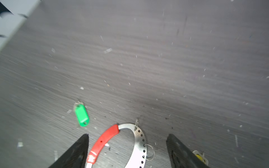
How far back from the lens is the yellow key @ (199, 156)? Give it in inches.
=> The yellow key @ (199, 156) is at a depth of 2.4 in.
Identify whether the yellow key @ (199, 156) is left or right of the gripper in the image.
=> Relative to my fingers, the yellow key @ (199, 156) is on my right.
